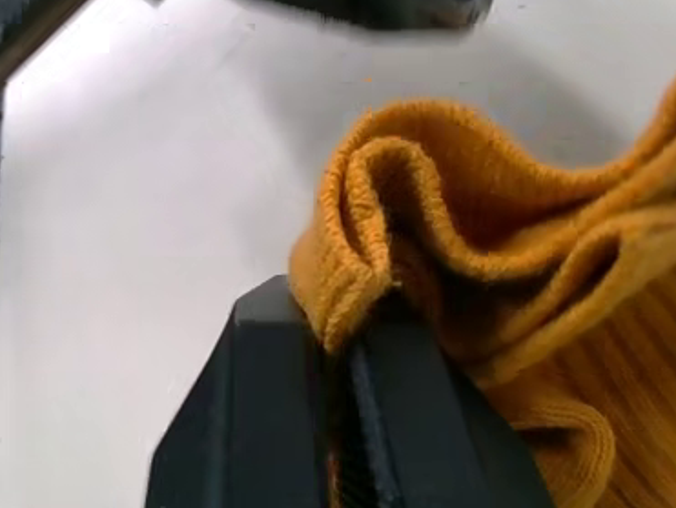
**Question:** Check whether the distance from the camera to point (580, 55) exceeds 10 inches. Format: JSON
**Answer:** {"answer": false}

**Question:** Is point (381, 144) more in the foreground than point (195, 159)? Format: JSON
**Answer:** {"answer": true}

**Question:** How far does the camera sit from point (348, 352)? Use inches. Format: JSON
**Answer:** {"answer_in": 3}

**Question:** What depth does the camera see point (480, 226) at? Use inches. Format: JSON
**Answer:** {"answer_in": 4}

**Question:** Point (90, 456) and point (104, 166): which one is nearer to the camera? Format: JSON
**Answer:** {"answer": "point (90, 456)"}

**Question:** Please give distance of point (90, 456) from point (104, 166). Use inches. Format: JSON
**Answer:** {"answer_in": 5}

